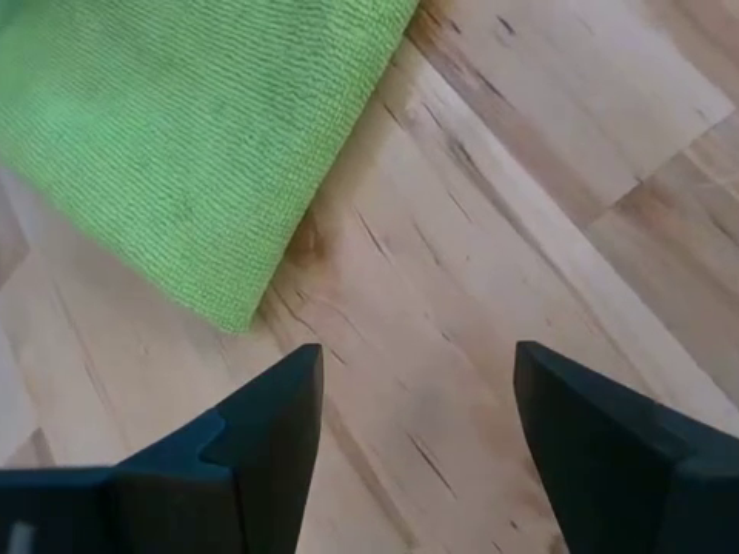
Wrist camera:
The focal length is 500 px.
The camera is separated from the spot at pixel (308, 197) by 6.2 inches.
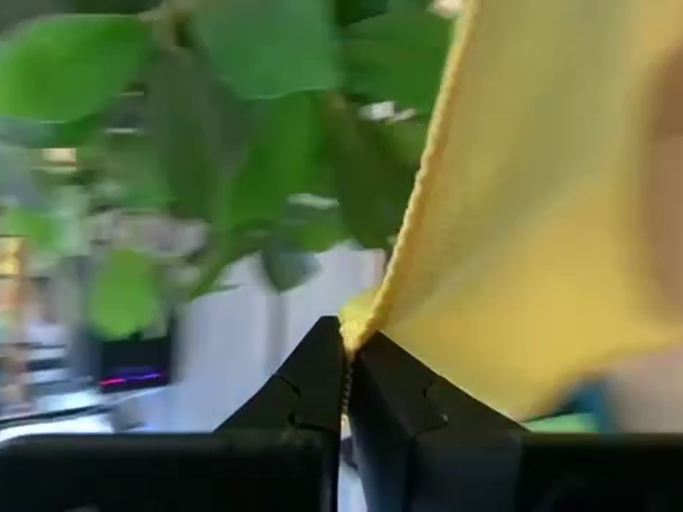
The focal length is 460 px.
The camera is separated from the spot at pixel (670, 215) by 14.7 inches.
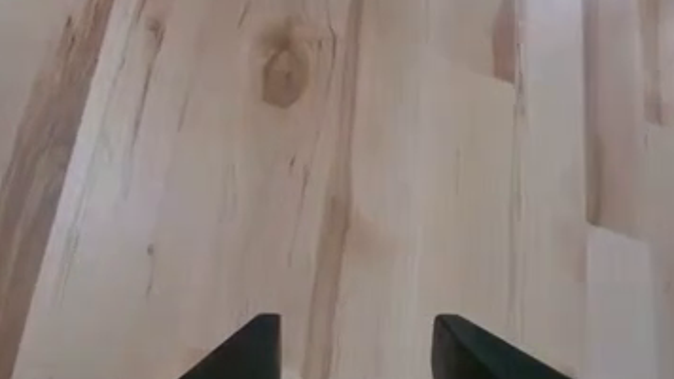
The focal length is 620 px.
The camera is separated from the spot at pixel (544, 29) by 12.1 inches.
